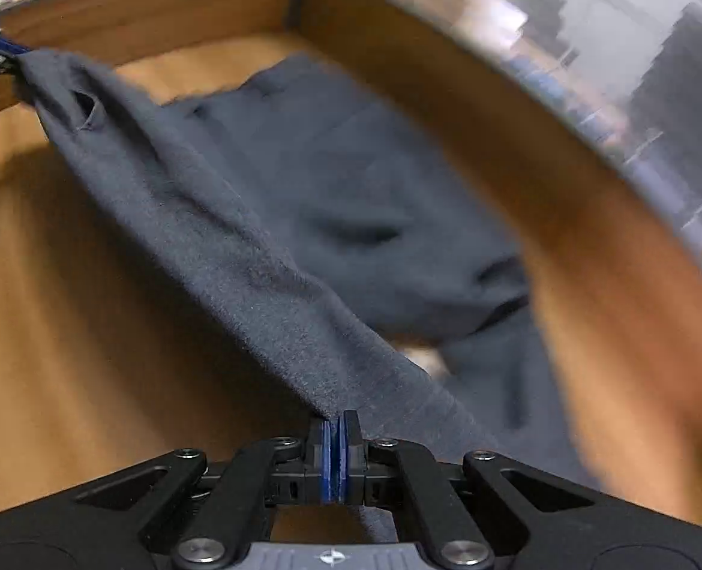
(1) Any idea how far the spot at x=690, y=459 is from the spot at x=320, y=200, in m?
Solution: approx 0.491 metres
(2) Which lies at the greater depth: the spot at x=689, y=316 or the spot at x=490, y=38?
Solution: I think the spot at x=490, y=38.
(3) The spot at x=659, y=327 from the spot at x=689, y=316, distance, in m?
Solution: Straight line: 0.037 metres.
